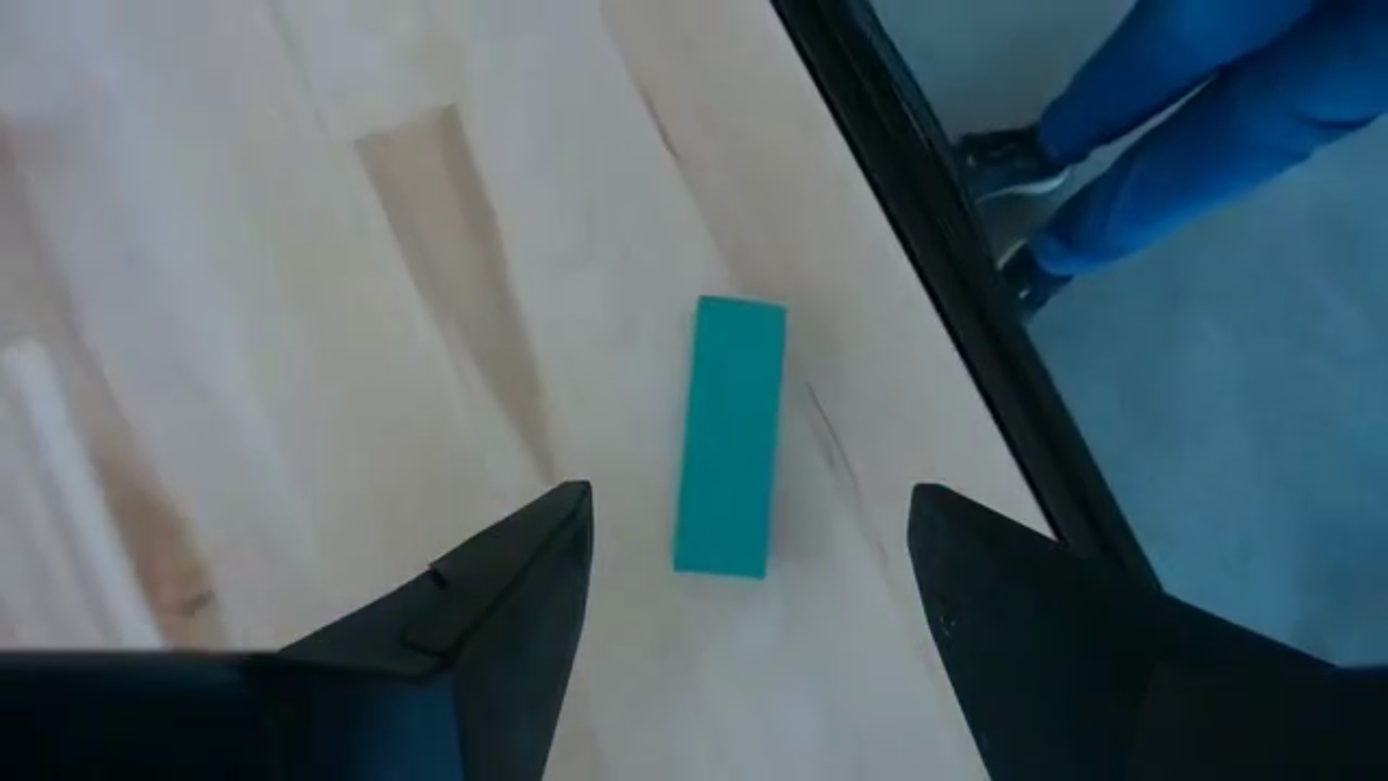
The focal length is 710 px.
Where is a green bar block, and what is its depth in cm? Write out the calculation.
Pixel: (729, 437)
Edge pixels: (719, 576), (741, 297)
Span in the image = sqrt((741 - 719)**2 + (576 - 297)**2) = 280 px
True span ~ 7.4 cm
Depth = focal length * true span / span in the image = 710 * 7.4 / 280 = 18.8 cm
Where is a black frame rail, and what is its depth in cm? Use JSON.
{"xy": [933, 239], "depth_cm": 21.3}
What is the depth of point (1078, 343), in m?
1.078
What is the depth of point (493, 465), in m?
0.193
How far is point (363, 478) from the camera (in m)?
0.189
